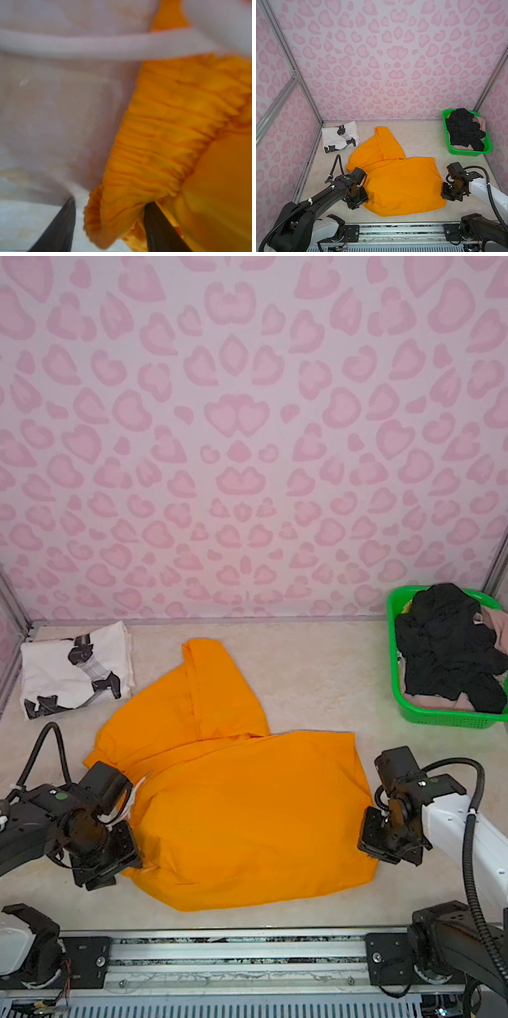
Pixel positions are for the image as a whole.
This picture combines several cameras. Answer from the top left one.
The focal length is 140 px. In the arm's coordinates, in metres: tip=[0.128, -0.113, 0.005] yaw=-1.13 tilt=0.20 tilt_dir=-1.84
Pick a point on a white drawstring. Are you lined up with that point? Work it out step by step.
White drawstring: at (65, 47)
Spot straight below the gripper: (108, 207)
Gap right in the picture ≈ -0.013 m
Gap up in the picture ≈ 0.089 m
Picture right, in the arm's axes = (cos(yaw), sin(yaw)) = (cos(-1.13), sin(-1.13)) = (0.427, -0.904)
Picture up, in the arm's axes = (-sin(yaw), cos(yaw)) = (0.904, 0.427)
Move = gap right · picture right + gap up · picture up = -0.013 · (0.427, -0.904) + 0.089 · (0.904, 0.427) = (0.075, 0.050) m
Goal = tip + move = (0.128, -0.113) + (0.075, 0.050) = (0.203, -0.063) m
Distance to move = √(0.075² + 0.050²) = 0.090 m
Lined up (within 0.02 m)? 0.090 ≥ 0.02, so no
